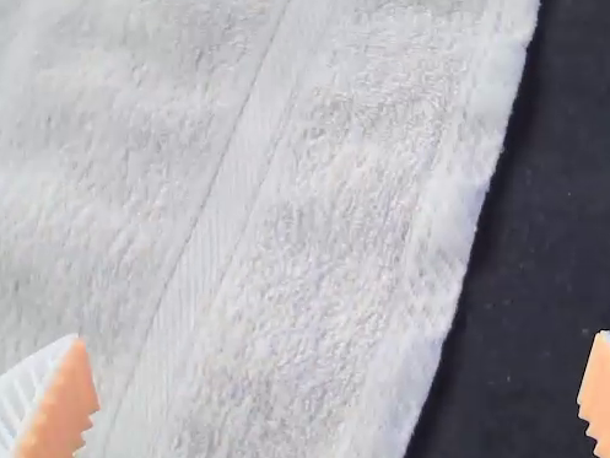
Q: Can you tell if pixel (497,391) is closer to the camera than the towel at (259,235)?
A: yes
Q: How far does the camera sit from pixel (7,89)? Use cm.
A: approximately 27 centimetres
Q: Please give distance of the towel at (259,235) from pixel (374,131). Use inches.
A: approximately 2 inches
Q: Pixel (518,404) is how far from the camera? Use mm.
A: approximately 181 millimetres
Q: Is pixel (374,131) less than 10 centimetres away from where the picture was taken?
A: no
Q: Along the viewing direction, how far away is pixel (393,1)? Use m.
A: approximately 0.23 metres
